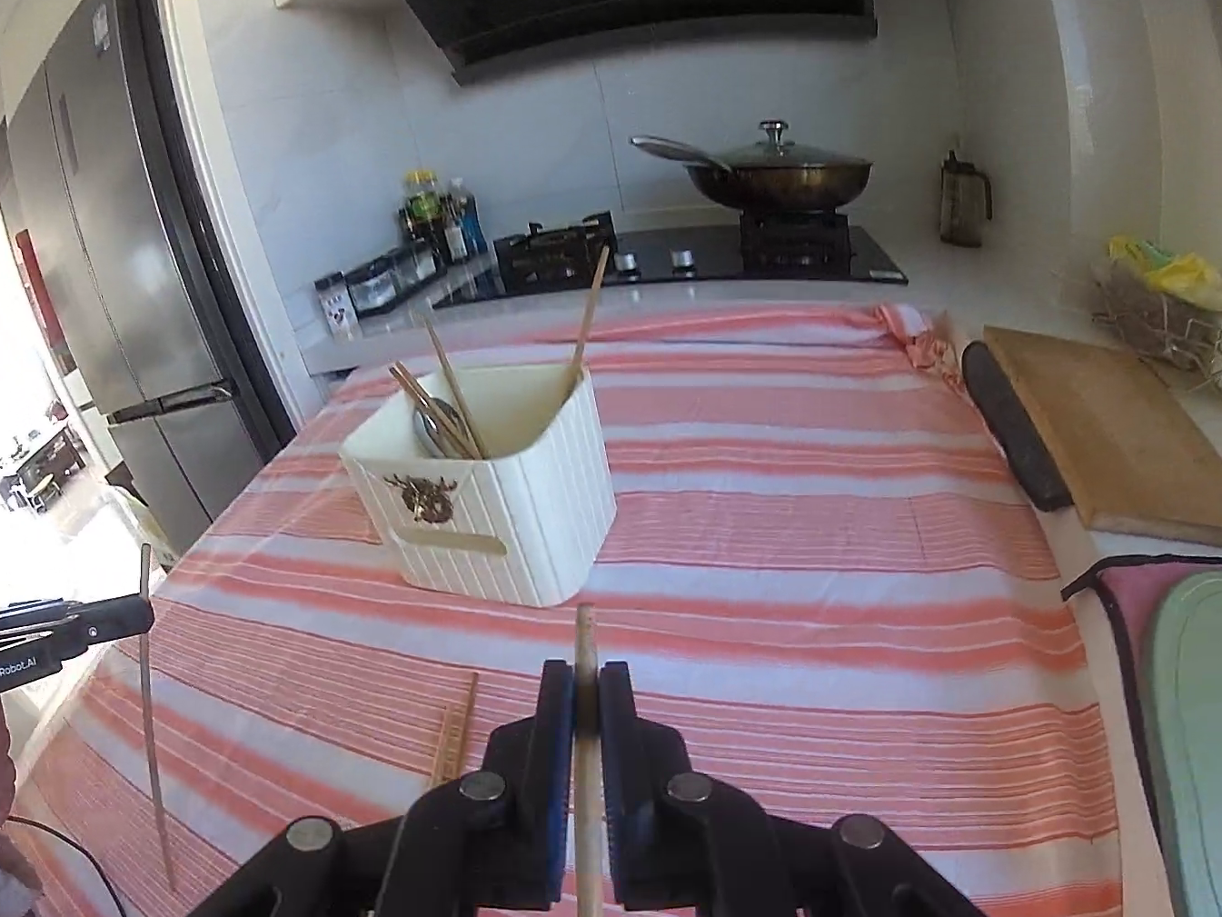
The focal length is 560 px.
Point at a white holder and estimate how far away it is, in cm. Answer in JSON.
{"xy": [518, 524], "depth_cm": 33.6}
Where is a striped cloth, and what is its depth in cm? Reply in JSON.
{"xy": [826, 582], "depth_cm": 34.6}
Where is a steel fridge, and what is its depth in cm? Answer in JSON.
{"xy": [129, 291], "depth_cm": 83.1}
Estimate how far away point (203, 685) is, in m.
0.38
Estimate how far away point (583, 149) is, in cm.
103.5
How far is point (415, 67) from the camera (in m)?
0.95
